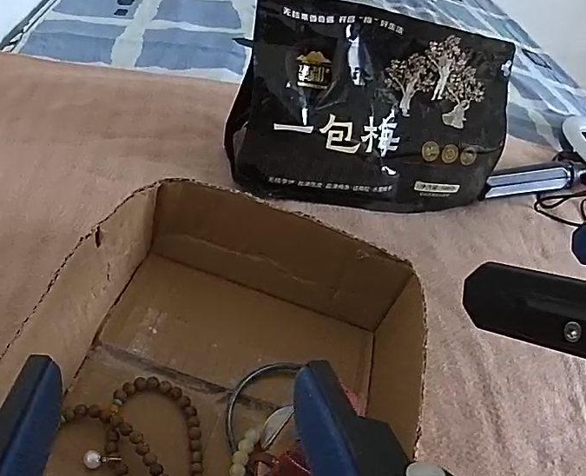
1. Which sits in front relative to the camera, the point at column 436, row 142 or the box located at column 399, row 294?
box located at column 399, row 294
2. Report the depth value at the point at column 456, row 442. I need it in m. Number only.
0.298
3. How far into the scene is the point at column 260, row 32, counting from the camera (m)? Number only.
0.360
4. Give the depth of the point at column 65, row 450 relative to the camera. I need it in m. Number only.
0.227
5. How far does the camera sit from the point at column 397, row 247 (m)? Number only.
0.414
